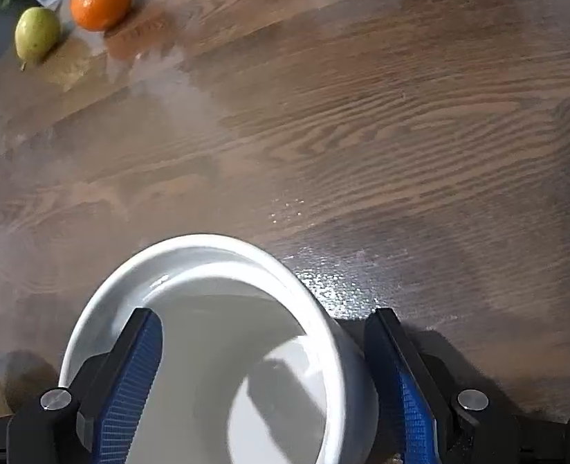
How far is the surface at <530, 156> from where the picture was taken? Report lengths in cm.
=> 13.5 cm
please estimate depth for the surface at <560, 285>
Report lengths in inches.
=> 4.5 in
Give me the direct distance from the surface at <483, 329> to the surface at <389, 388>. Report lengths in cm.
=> 4.8 cm
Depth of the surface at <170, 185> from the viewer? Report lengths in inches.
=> 8.2 in
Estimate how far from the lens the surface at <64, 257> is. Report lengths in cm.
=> 22.7 cm
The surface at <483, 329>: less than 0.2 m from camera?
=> Yes
